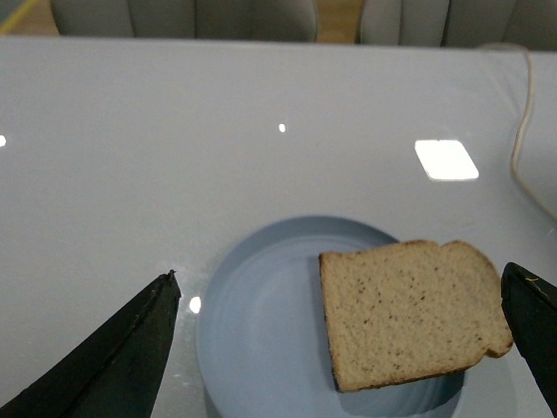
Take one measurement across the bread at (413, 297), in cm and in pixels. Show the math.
Real size: about 10.2 cm
Edges: (405, 242), (425, 377)
Apparent size = sqrt((425 - 405)^2 + (377 - 242)^2) = 136 px
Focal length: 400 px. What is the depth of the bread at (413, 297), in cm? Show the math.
Depth = focal length * real size / apparent size = 400 * 10.2 / 136 = 30.0 cm
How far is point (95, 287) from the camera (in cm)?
32.2
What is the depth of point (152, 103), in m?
0.517
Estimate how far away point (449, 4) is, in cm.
83.2
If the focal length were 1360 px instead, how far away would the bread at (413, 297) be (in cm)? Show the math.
Depth = focal length * real size / apparent size = 1360 * 10.2 / 136 = 102.0 cm
